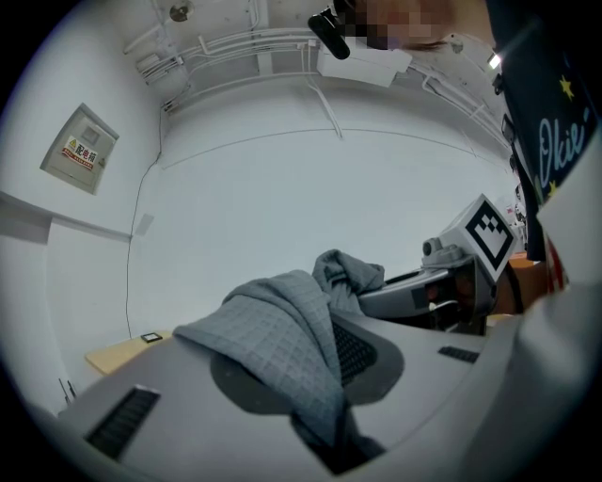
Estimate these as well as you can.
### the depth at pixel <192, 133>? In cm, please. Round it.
100 cm.

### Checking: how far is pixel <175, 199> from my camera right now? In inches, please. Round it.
35 in.

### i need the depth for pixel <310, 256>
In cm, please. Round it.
86 cm.

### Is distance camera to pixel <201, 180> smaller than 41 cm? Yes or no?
No.

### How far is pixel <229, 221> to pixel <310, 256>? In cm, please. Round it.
58 cm.

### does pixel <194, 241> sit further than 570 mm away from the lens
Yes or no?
Yes.

